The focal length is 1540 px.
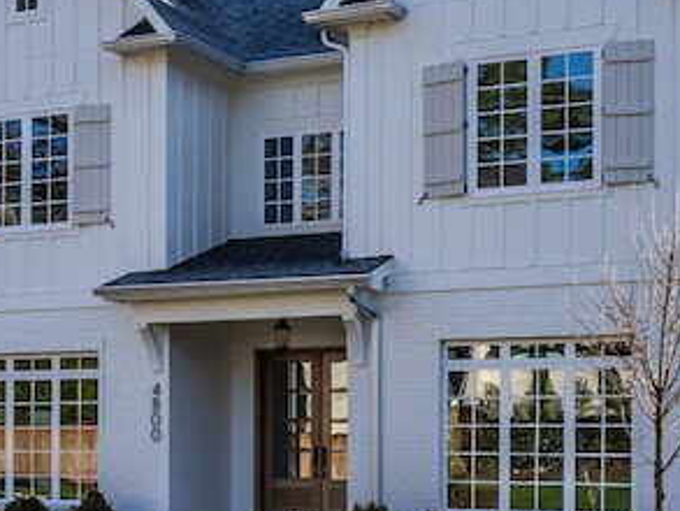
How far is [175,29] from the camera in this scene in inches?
681

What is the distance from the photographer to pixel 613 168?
1513cm

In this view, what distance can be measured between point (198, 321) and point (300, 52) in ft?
12.0

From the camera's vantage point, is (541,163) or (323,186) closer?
(541,163)

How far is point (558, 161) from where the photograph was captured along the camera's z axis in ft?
50.8

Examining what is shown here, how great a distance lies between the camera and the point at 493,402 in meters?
15.7

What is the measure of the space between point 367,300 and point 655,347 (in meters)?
3.01

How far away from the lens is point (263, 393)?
719 inches

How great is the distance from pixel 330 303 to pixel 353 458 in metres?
1.68

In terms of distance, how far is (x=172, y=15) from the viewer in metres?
17.8

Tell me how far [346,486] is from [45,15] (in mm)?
6653

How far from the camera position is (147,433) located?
1724cm

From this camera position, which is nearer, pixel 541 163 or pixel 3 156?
pixel 541 163

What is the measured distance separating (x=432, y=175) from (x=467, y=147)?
1.49 ft

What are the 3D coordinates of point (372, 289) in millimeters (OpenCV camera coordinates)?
(328, 342, 15701)

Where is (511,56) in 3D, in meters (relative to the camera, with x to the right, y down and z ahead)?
(1.74, -2.02, 15.75)

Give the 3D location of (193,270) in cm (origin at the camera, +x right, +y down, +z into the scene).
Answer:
(-164, 17, 1714)

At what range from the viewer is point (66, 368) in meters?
18.0

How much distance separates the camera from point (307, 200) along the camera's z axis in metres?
18.5

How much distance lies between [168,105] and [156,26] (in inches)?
36.0
